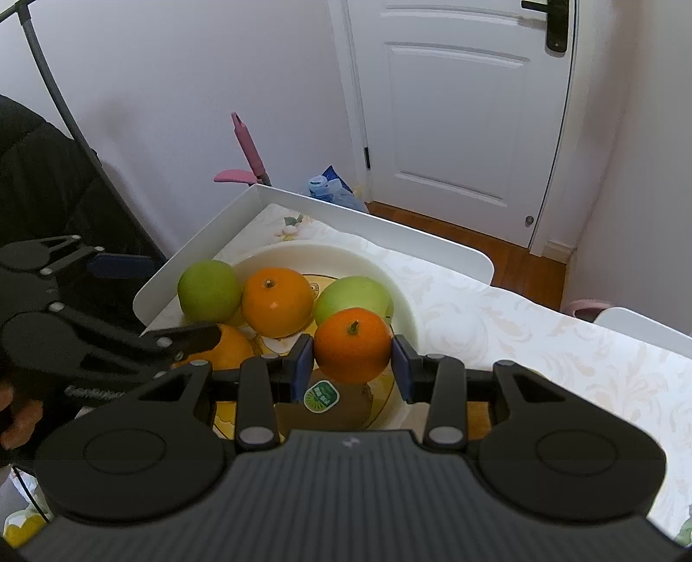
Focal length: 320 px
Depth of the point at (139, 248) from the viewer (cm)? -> around 56.8 cm
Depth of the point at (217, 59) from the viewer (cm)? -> around 66.1 cm
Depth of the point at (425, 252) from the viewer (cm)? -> around 28.1 cm
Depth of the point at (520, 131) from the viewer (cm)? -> around 89.9 cm
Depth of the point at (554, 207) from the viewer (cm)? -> around 101.4 cm
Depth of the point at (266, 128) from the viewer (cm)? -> around 91.6 cm
